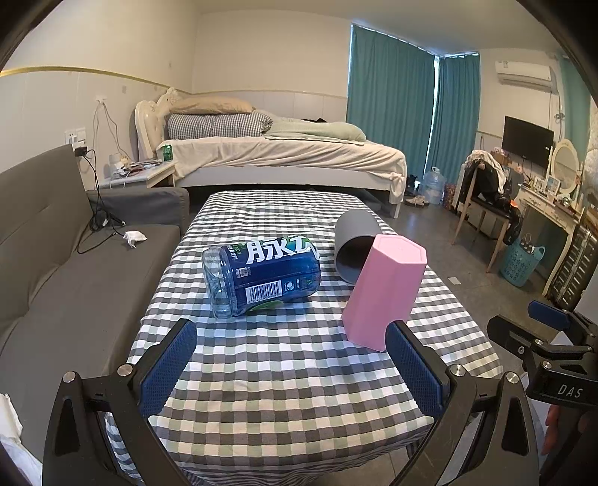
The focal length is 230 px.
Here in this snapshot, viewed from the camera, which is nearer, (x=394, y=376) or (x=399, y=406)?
(x=399, y=406)

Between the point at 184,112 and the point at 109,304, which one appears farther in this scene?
the point at 184,112

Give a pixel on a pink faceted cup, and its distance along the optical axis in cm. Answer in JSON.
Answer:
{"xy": [383, 292], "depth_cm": 17.2}

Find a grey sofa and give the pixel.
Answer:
[56,261]

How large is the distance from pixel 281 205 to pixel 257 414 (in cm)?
43.7

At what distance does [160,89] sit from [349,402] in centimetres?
247.4

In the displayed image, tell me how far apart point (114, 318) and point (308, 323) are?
51.1cm

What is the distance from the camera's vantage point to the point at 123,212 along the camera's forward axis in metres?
0.823

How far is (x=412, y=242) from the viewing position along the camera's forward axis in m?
0.186

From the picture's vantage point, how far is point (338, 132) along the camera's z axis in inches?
76.82

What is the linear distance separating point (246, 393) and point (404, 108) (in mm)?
3888

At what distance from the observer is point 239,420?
0.442ft

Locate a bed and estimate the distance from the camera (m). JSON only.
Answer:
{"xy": [284, 156], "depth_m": 1.540}

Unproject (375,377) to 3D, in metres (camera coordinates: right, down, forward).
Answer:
(0.074, 0.106, 0.171)

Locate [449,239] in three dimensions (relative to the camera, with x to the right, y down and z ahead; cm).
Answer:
(137.2, -14.5, 163.3)

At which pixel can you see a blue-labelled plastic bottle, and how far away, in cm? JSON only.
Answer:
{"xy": [262, 274], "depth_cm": 20.3}

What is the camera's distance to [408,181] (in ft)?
10.233

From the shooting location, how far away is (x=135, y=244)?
714mm

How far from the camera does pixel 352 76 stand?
2.400m

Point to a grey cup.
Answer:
[353, 244]

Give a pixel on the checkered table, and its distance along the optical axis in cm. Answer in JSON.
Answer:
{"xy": [284, 374], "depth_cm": 17.4}

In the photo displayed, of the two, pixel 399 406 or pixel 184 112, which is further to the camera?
pixel 184 112

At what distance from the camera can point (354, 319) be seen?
7.88 inches
